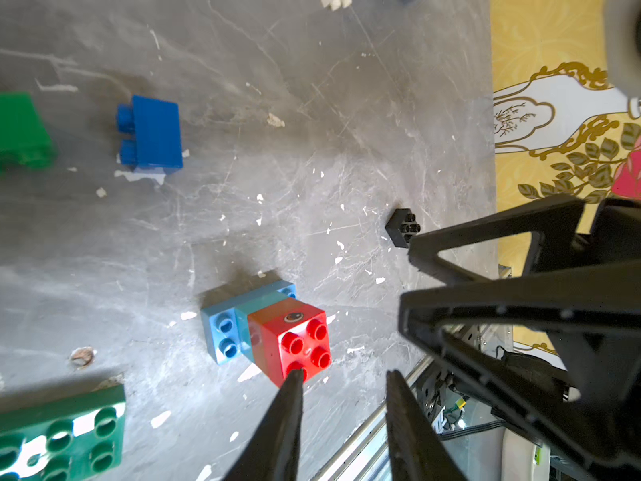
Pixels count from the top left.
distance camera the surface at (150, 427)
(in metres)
0.175 metres

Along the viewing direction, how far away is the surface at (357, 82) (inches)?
10.5 inches

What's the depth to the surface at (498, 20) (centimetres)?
50.6 centimetres

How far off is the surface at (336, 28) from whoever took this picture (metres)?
0.246 metres

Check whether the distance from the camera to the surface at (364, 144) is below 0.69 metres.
Yes

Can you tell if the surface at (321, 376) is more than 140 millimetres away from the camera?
Yes

